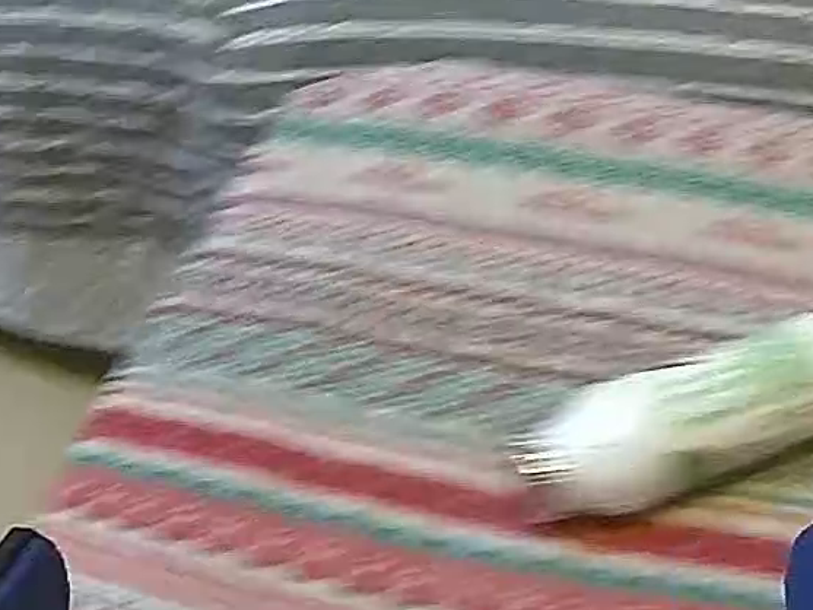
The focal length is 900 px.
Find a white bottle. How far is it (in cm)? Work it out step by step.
Pixel: (644, 439)
Opposite edges: (681, 364), (719, 475)
Span in the image = √((719 − 681)² + (475 − 364)²) = 117 px
True span ≈ 3.4 cm
Distance = focal length × true span ÷ span in the image = 900 × 3.4 ÷ 117 = 26.2 cm
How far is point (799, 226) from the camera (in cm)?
33.9
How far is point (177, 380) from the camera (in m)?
0.300
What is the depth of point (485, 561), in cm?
24.8
